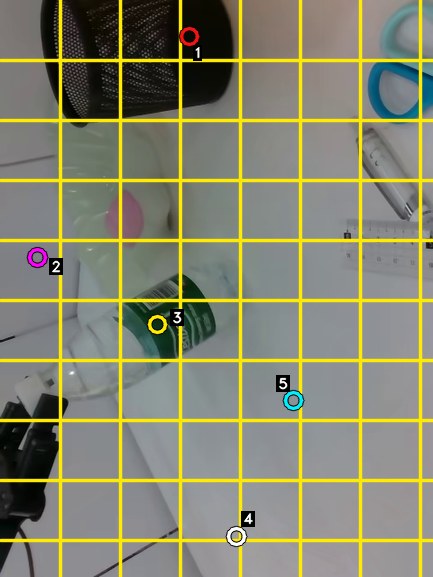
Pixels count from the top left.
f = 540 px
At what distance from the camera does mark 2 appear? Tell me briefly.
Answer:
Looks like 78.8 cm.
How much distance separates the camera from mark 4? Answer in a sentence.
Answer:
I'd estimate 63.7 cm.
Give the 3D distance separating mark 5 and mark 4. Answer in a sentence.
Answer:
It's about 28.3 cm.
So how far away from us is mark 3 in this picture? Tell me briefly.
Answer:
Depth: 40.5 cm.
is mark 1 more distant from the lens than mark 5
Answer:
No.
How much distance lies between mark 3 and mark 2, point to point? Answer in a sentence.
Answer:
I get 44.3 cm.
